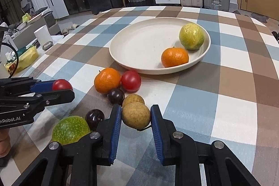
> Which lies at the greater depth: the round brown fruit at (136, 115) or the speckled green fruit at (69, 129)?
the speckled green fruit
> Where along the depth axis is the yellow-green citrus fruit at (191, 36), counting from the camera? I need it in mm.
212 mm
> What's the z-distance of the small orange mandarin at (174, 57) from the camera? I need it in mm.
187 mm
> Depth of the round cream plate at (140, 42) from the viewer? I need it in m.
0.296 m
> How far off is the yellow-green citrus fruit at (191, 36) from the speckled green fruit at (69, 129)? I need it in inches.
8.8 in
